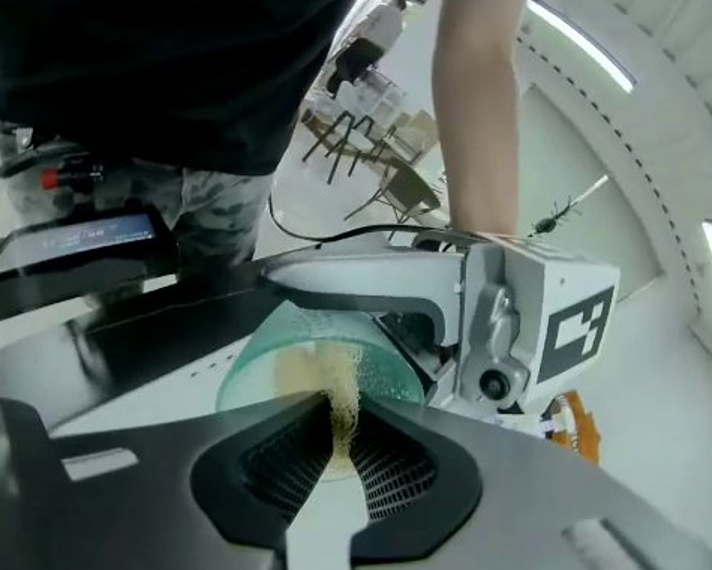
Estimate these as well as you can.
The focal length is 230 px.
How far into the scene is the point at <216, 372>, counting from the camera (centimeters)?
19.2

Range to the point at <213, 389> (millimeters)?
183

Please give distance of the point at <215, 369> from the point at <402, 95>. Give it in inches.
170.7

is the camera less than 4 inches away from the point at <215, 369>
No.

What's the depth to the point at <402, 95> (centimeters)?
300.8

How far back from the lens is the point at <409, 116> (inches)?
123.0

